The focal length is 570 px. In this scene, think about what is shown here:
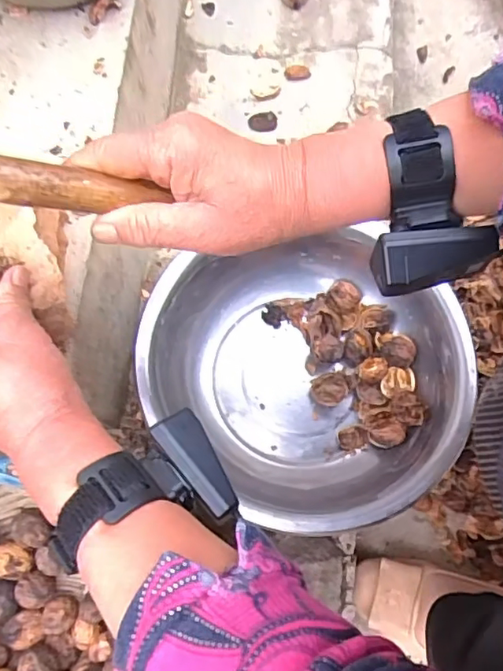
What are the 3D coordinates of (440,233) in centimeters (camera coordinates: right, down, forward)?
(10.9, -5.7, 31.6)

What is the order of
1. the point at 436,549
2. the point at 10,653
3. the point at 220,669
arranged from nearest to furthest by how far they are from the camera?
the point at 220,669, the point at 10,653, the point at 436,549

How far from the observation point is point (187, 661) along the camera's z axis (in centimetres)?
23.6

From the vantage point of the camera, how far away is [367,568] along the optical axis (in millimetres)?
591

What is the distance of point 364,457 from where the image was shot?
1.816ft

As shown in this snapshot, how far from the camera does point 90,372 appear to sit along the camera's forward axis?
0.492 metres

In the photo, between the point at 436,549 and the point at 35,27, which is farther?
the point at 436,549

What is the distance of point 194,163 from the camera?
11.95 inches

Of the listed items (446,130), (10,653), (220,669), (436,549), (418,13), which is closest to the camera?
(220,669)

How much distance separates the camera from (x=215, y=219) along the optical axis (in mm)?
309

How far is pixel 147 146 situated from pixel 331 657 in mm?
258

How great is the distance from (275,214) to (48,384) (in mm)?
162

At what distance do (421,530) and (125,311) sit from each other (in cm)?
40.6

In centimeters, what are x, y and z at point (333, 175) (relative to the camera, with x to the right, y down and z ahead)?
(4.8, -8.8, 31.7)

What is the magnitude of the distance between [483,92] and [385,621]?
508 millimetres

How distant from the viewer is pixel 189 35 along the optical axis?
0.725 metres

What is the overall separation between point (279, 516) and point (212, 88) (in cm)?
51.1

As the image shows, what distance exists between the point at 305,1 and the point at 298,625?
747 millimetres

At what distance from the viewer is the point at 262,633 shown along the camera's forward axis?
0.242m

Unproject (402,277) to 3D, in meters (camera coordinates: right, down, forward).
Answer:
(0.087, -0.032, 0.315)

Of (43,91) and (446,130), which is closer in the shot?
(446,130)

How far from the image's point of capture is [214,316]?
0.601 metres
